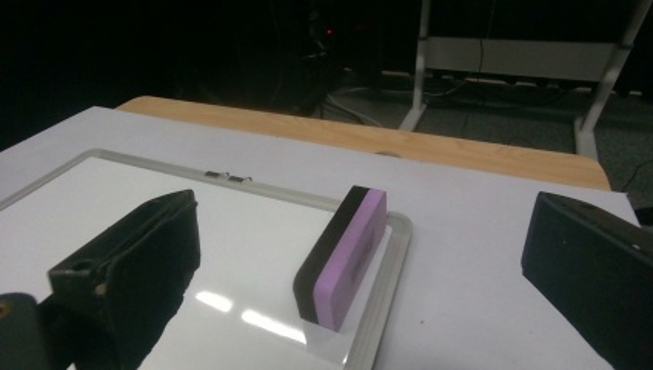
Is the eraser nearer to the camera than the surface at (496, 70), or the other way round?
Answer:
eraser
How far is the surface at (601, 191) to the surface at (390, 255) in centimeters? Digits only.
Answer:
23.7
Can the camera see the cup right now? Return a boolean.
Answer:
False
